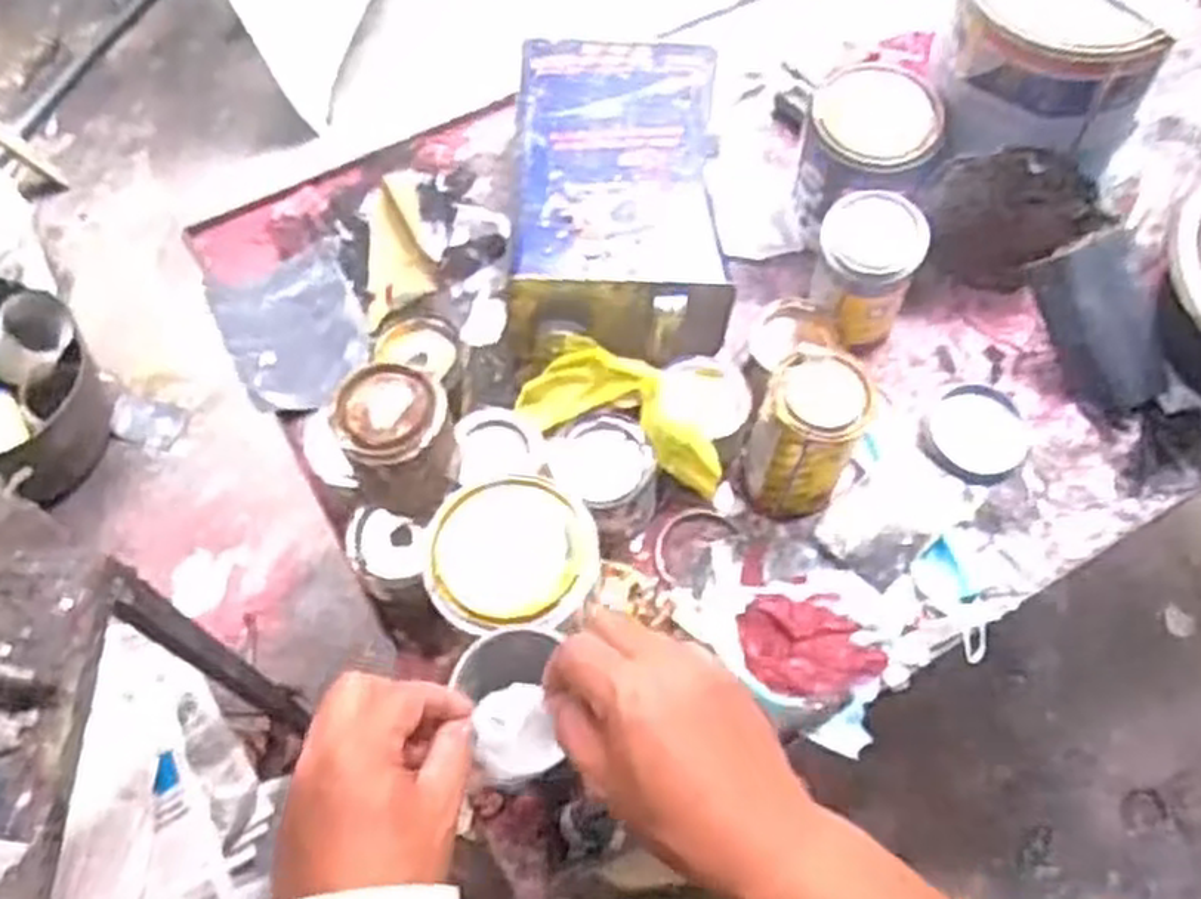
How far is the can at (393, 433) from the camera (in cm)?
68.6
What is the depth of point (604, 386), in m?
0.728
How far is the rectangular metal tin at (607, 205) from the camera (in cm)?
81.2
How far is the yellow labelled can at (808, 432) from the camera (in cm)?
73.2
